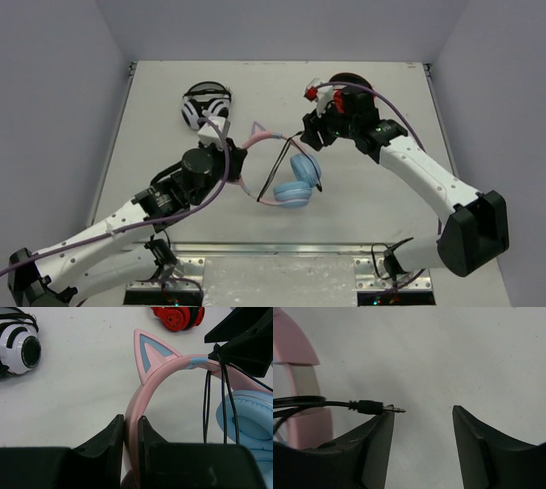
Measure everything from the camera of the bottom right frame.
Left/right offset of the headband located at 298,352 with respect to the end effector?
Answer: Left 7.2 centimeters
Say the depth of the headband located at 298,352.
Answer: About 10.9 centimeters
